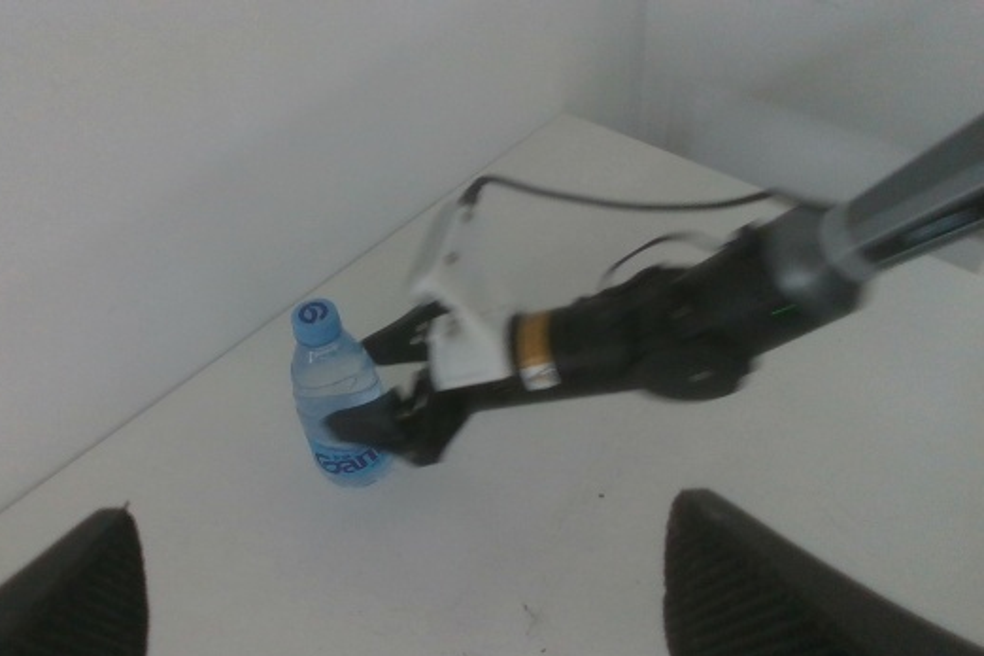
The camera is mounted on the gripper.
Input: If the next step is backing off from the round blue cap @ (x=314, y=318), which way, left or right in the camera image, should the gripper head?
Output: right
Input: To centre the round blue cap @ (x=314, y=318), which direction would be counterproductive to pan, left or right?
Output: right
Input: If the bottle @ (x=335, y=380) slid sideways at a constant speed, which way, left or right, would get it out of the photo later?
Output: right
